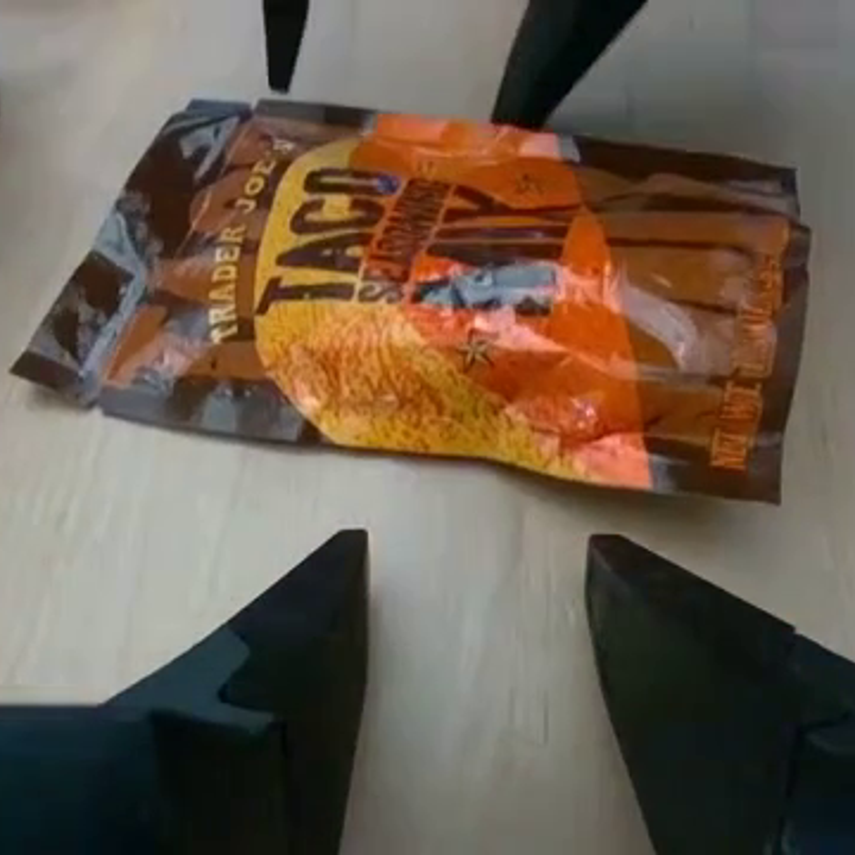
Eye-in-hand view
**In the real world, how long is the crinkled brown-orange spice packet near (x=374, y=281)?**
12.4 centimetres.

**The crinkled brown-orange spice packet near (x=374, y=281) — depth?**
12.9 centimetres.

